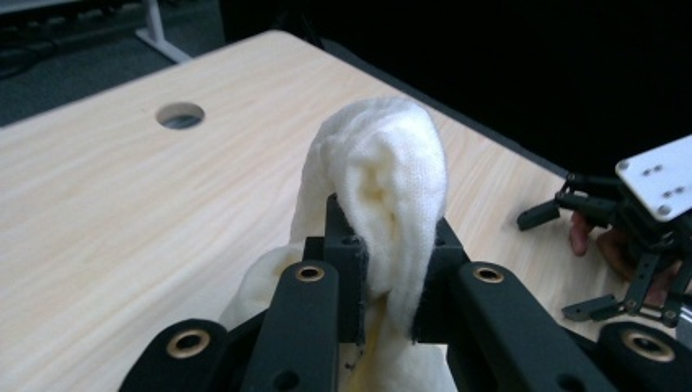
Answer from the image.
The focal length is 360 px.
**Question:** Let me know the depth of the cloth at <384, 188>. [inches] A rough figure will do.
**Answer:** 3

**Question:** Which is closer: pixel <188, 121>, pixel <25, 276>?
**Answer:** pixel <25, 276>

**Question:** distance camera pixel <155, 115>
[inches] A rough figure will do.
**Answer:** 15

